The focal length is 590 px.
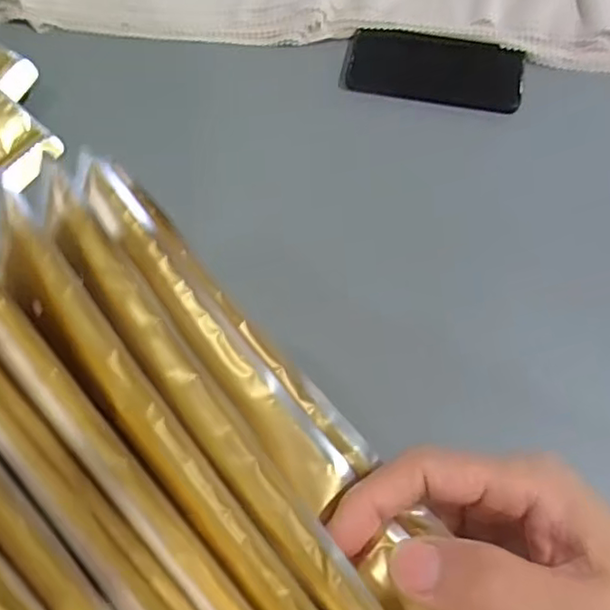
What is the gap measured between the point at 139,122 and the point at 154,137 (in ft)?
0.064

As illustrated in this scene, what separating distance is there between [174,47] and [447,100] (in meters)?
0.280

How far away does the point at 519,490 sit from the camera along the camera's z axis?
0.201 metres

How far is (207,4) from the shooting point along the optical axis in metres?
0.617

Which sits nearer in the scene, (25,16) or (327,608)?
(327,608)

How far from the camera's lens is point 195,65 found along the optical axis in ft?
1.946

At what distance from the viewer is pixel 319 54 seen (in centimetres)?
58.8

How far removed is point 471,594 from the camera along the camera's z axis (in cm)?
17.9

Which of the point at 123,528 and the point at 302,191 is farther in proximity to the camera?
the point at 302,191

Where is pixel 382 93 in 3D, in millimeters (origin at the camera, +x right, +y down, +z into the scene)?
(75, -206, 577)

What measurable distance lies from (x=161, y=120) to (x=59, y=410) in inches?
17.41

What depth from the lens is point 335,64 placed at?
58.3 centimetres

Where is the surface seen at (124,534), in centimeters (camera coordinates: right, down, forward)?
(-5.9, 7.5, 19.2)

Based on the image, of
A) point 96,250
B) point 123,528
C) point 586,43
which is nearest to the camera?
point 123,528

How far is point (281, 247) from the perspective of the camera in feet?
1.980

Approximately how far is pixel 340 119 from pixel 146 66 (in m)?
0.202

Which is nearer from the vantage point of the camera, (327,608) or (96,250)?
(327,608)

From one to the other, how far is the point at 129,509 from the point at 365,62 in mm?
506

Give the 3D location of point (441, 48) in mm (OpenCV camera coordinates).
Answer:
(135, -255, 588)

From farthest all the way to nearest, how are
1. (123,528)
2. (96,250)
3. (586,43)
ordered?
(586,43) → (96,250) → (123,528)

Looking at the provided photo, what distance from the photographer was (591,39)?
1.874 feet

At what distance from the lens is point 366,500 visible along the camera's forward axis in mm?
212

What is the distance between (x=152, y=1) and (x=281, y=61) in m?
0.162
